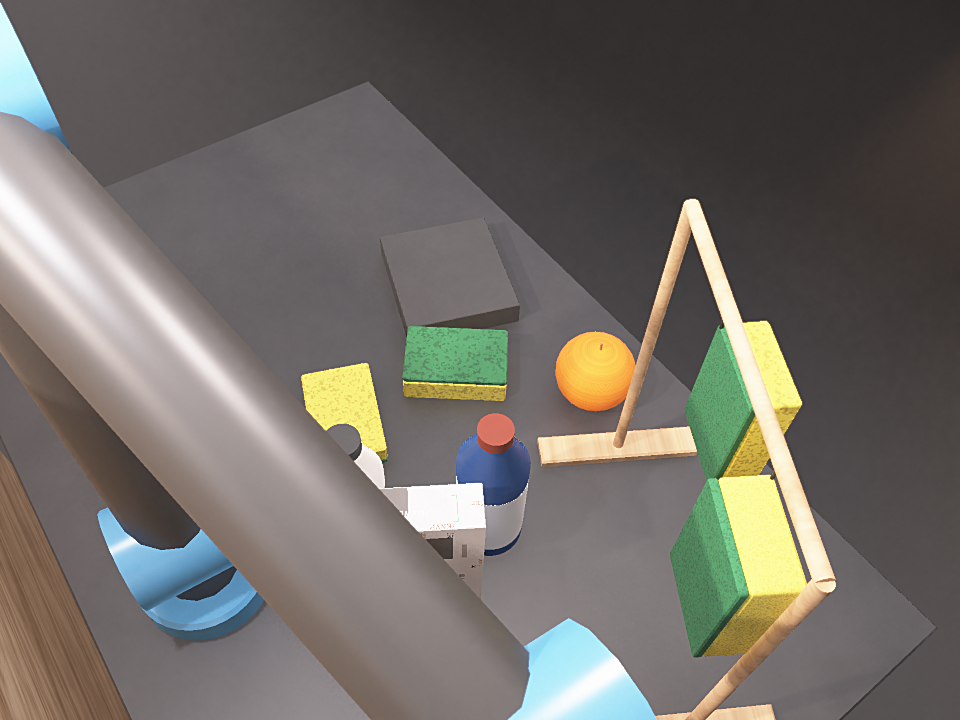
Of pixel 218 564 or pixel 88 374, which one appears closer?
pixel 88 374

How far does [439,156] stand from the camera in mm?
1124

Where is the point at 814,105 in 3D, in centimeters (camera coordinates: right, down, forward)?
(97.0, -73.8, 244.2)

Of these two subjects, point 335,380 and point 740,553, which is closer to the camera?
point 740,553

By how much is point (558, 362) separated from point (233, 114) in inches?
71.30

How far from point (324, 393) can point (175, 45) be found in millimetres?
2085

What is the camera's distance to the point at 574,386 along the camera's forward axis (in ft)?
2.774

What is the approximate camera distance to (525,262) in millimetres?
1015

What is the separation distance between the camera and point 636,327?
1.939 m

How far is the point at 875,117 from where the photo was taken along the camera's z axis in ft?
7.925

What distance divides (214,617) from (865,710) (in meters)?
1.217

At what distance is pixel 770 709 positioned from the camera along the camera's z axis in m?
0.706

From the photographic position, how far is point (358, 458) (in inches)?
26.27

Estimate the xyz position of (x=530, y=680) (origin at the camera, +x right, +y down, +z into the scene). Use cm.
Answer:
(2.1, 13.3, 35.0)

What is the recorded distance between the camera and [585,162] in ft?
7.451

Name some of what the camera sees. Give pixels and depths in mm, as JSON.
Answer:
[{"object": "bottle", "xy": [498, 479], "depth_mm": 687}, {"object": "box", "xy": [449, 277], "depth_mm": 957}]

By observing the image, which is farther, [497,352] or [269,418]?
[497,352]

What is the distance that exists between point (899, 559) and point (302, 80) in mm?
1971
